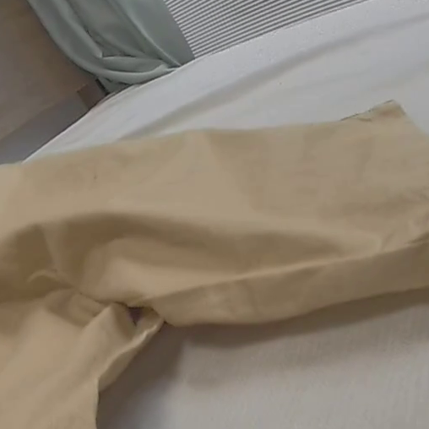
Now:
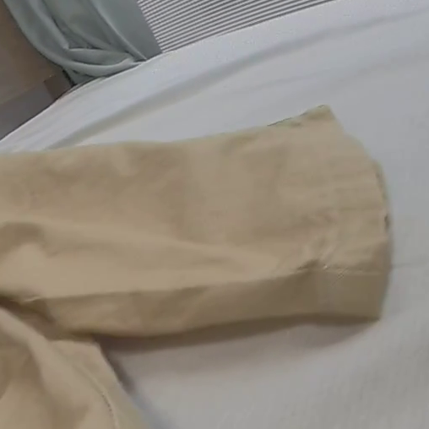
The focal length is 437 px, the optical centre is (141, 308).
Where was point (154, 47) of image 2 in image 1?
[188, 53]
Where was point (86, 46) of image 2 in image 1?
[119, 54]
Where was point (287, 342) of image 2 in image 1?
[413, 326]
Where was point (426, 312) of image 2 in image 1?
out of view
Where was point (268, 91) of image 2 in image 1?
[325, 88]
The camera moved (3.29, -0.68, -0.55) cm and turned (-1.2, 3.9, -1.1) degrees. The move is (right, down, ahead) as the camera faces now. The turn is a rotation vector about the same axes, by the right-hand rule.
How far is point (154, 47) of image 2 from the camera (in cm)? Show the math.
In image 1: (188, 53)
Lens distortion: too large to triangulate
Estimated depth ≈ 118.7 cm
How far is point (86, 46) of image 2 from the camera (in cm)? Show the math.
In image 1: (119, 54)
Lens distortion: too large to triangulate
Estimated depth ≈ 117.7 cm
